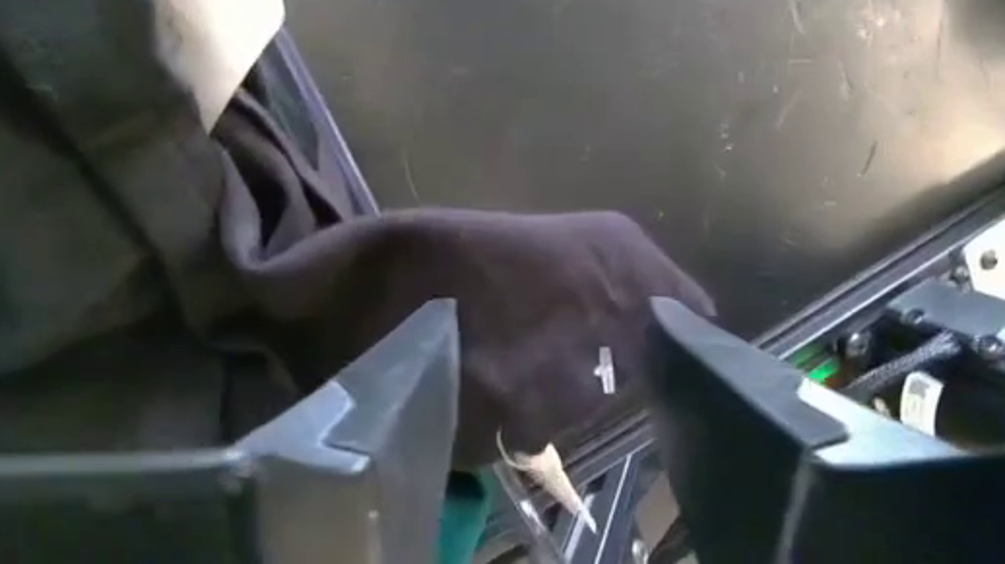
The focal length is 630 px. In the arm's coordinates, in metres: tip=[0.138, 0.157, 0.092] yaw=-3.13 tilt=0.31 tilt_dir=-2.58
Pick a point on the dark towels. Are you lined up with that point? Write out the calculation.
Dark towels: at (501, 303)
Where the gripper would land: (519, 293)
Offset right in the image ≈ -0.004 m
Offset up in the image ≈ -0.002 m
Image right, in the arm's axes = (cos(yaw), sin(yaw)) = (cos(-3.13), sin(-3.13)) = (-1.000, -0.012)
Image up, in the arm's axes = (-sin(yaw), cos(yaw)) = (0.012, -1.000)
Move = offset right × image right + offset up × image up = -0.004 × (-1.000, -0.012) + (-0.002) × (0.012, -1.000) = (0.004, 0.002) m
Target = tip + move = (0.138, 0.157) + (0.004, 0.002) = (0.142, 0.159) m
Distance to move = √(0.004² + 0.002²) = 0.004 m
Lined up (within 0.02 m)? 0.004 < 0.02, so yes
